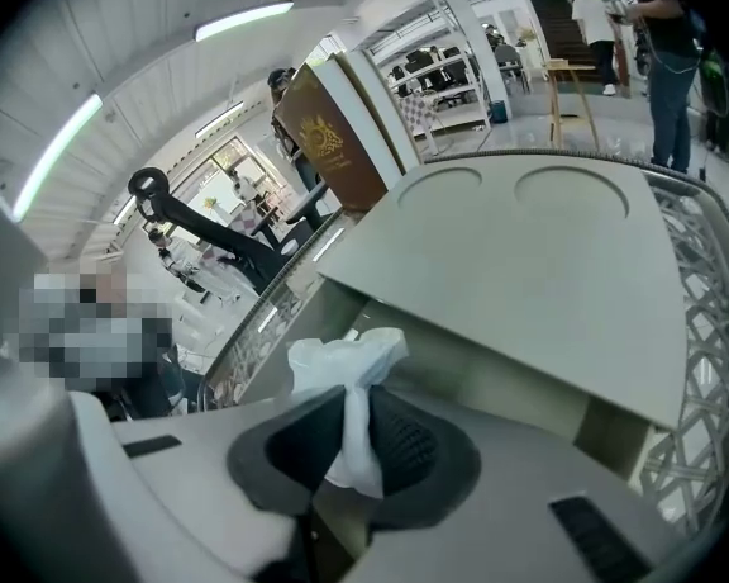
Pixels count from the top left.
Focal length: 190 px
What depth does the camera see the spot at pixel (471,186) at? In centimeters, please.

That's 13.4 cm.

What depth would a depth sensor at the camera report for the spot at pixel (272,247)? In centimeters, please.

112.9 cm.

Which is more close to camera, the spot at pixel (424,129) or the spot at pixel (375,222)?

It looks like the spot at pixel (375,222) is nearer.

Which is nearer to the camera, would you say: the spot at pixel (303,132) or the spot at pixel (481,280)?

The spot at pixel (481,280), I think.

Is the separation between the spot at pixel (360,316) and the camera under 40 cm? True or false?

True

In three-dimensional space, how far apart are the spot at pixel (272,247) and the spot at pixel (375,222)? In centimeters, please.

Around 114.2 cm, point to point.

